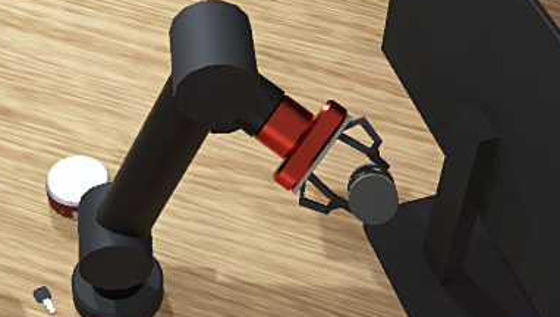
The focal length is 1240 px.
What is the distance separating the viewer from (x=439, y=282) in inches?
61.63

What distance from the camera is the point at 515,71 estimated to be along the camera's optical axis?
1301 mm

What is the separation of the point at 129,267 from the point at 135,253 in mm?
28

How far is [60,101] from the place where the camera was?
5.714ft

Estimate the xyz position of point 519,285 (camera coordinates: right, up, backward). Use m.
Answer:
(0.299, -0.158, -1.573)

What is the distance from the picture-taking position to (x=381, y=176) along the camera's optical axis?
1370 mm

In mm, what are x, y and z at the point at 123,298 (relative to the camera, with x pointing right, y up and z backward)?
(-188, -168, -1488)

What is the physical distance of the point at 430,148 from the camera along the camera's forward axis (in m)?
1.728

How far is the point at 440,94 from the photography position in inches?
58.82

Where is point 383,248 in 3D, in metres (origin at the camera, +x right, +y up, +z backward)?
(0.132, -0.115, -1.596)

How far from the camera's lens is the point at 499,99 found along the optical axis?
53.19 inches

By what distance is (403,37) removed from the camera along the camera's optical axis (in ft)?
5.116

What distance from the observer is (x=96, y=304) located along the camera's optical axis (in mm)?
1481
